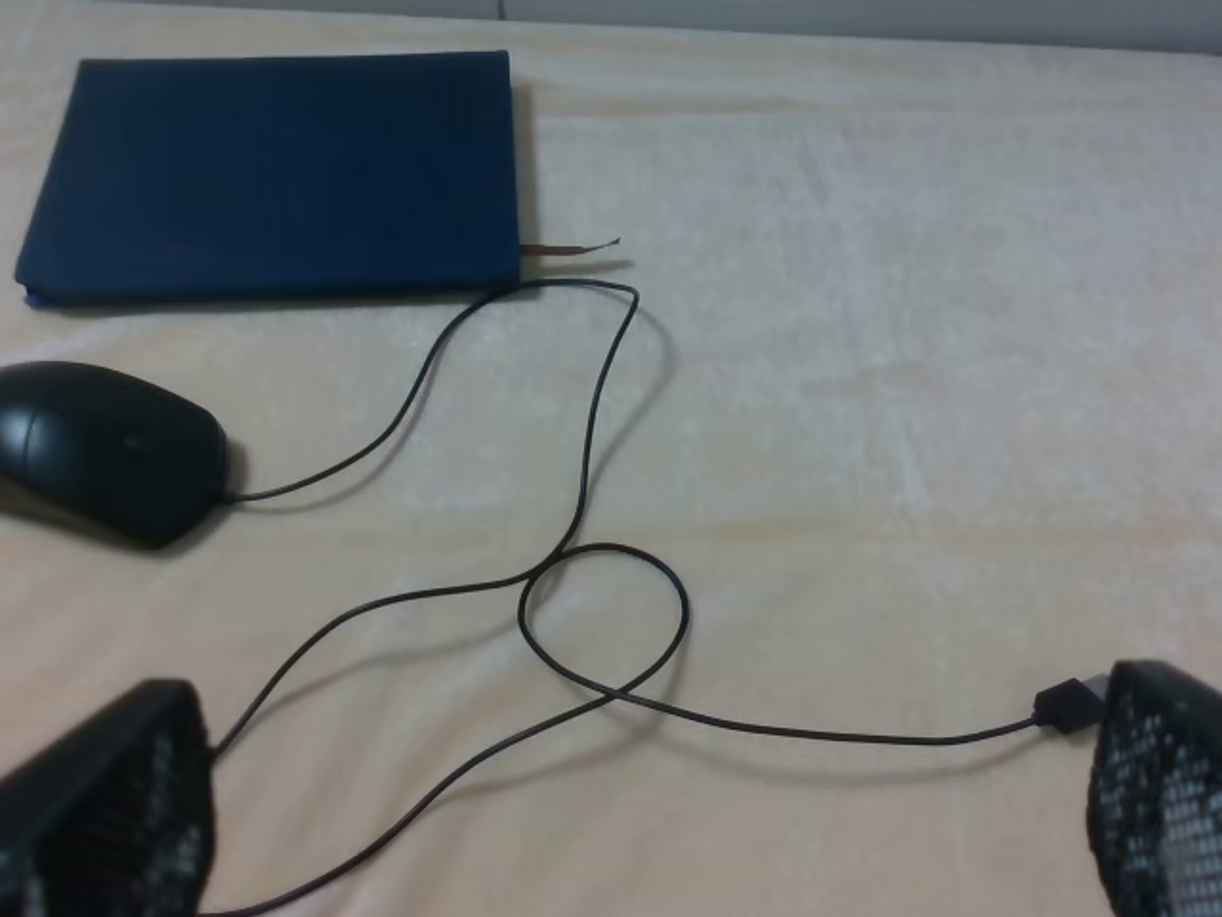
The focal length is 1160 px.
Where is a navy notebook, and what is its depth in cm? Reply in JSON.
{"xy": [273, 176], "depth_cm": 53.3}
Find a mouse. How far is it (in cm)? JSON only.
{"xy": [125, 457], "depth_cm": 41.8}
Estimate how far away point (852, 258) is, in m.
0.533
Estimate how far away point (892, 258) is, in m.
0.533
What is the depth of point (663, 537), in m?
0.432
